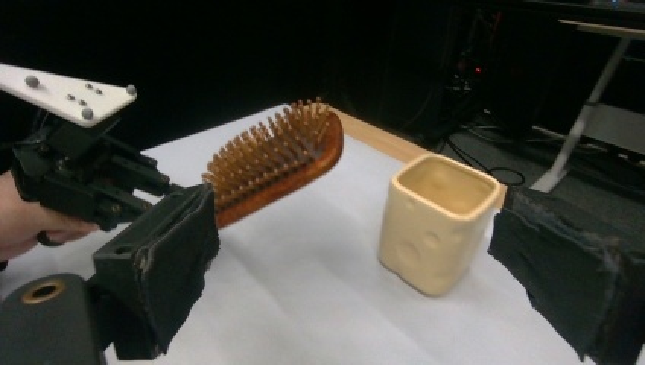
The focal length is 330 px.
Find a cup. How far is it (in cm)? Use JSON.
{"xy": [437, 224], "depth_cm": 27.8}
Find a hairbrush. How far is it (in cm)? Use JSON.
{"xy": [274, 163], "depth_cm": 24.2}
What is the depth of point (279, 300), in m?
0.33
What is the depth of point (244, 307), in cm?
31.9
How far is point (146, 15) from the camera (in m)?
1.01
